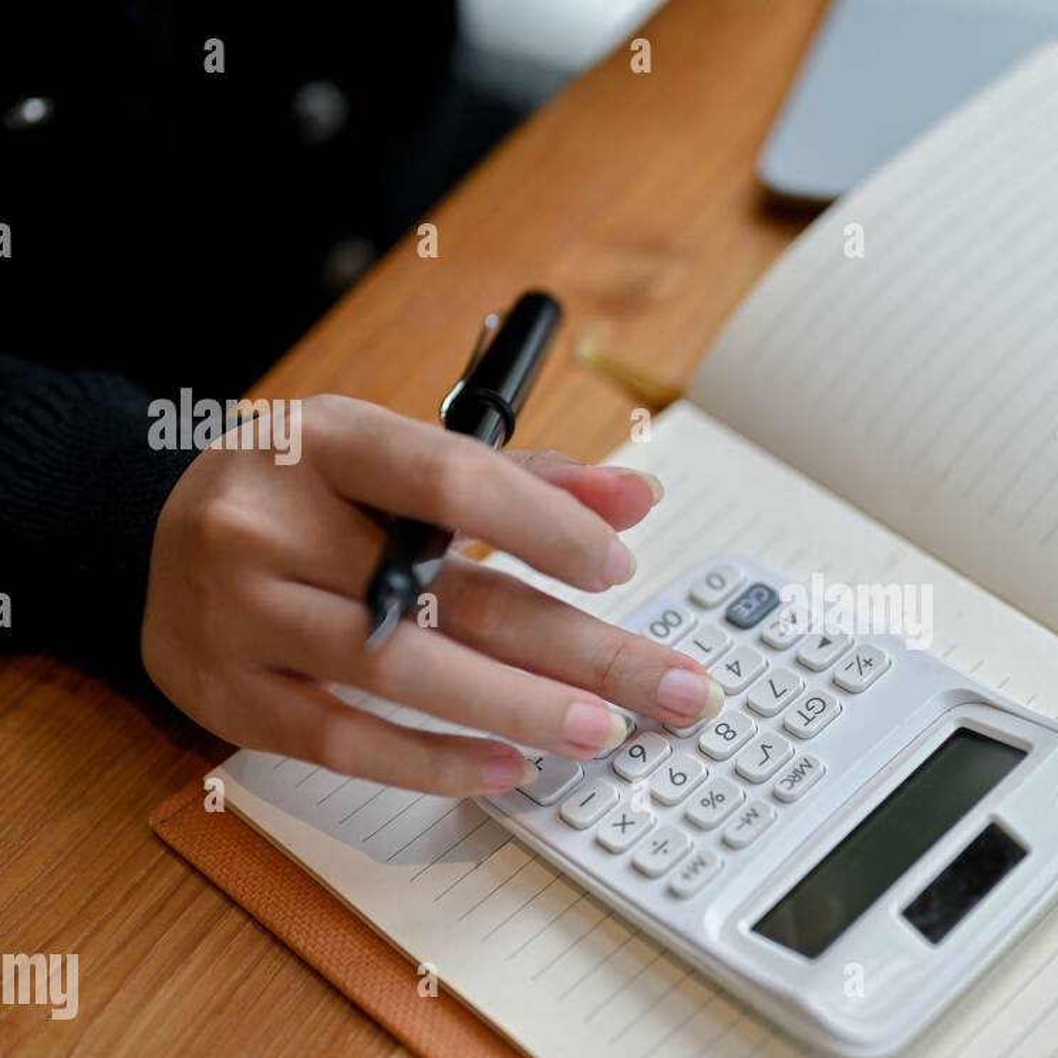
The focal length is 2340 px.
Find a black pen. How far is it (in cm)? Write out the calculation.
Location: (481, 421)
Endpoints: (370, 647), (541, 293)
Span in pixels = √((541 - 370)² + (647 - 293)²) = 393 px
True span ≈ 9.0 cm
Depth = focal length · true span / span in pixels = 2340 · 9.0 / 393 = 53.6 cm
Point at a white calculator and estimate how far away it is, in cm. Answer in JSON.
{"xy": [821, 814], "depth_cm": 49.1}
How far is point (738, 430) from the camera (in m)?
0.586
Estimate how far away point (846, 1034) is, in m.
0.459
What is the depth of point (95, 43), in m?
0.679
